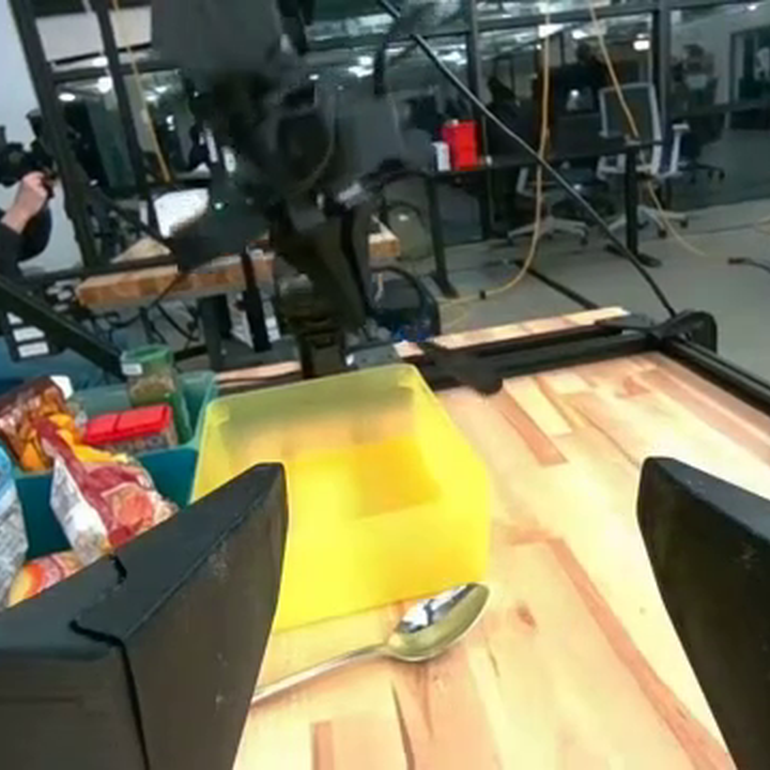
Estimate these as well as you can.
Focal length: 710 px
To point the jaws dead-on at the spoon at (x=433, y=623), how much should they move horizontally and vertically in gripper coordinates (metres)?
right 0.001 m, down 0.202 m

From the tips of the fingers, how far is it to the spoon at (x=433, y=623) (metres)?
about 0.297 m

